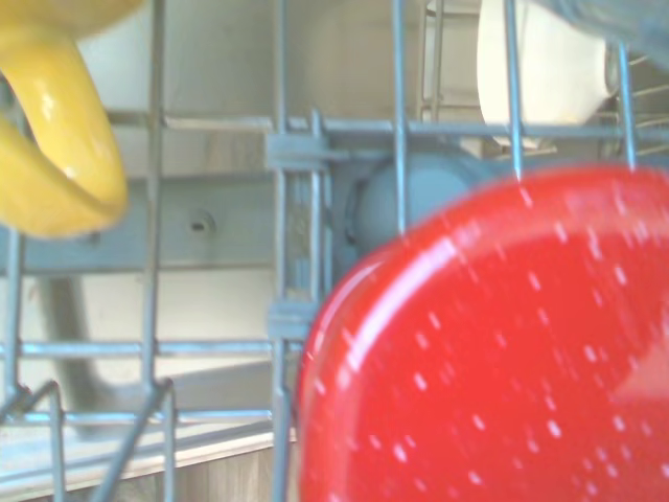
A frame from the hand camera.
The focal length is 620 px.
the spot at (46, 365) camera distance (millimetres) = 436
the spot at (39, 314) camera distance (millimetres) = 423
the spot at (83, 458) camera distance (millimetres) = 423
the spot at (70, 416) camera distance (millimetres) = 184
